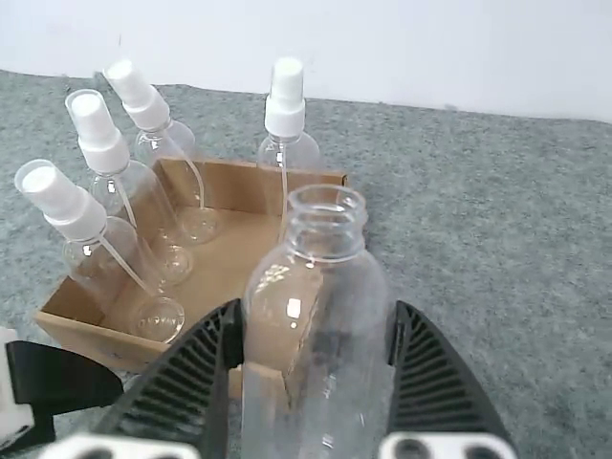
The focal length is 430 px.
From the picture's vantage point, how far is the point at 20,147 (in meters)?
0.502

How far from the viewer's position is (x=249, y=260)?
1.095 feet

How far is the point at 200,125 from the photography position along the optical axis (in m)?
0.511

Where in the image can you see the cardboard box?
(239, 181)

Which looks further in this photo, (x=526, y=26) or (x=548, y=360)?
(x=526, y=26)

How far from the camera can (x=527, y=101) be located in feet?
1.546

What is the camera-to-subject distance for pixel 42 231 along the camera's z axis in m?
0.395

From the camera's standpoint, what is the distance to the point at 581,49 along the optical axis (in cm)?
42.6

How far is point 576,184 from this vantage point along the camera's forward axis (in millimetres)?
392

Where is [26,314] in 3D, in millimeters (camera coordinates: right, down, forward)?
(-228, 66, 340)

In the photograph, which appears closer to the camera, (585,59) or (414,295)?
(414,295)

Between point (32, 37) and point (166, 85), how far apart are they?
0.197 meters

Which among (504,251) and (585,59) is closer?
(504,251)

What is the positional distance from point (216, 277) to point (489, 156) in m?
0.279

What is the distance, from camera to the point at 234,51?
52.4 centimetres

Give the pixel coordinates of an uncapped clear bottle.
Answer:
(319, 249)

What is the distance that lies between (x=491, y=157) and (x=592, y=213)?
0.324 ft

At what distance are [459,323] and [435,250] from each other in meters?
0.065

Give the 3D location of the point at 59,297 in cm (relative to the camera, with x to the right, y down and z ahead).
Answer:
(-15.9, 4.2, 27.0)
